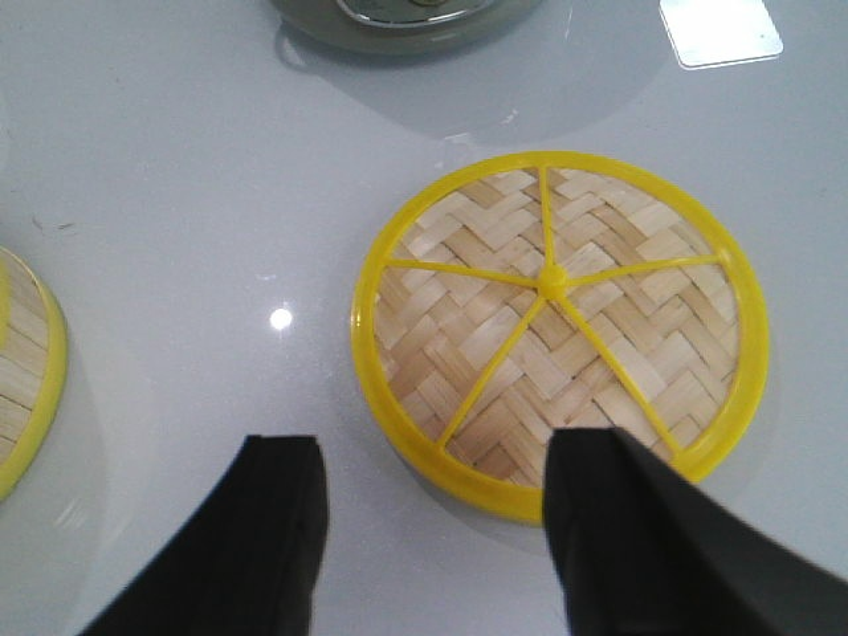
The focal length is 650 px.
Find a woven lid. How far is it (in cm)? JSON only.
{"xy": [546, 292], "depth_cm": 33.1}
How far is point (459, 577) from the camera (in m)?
0.314
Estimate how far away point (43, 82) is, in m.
0.513
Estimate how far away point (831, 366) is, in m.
0.344
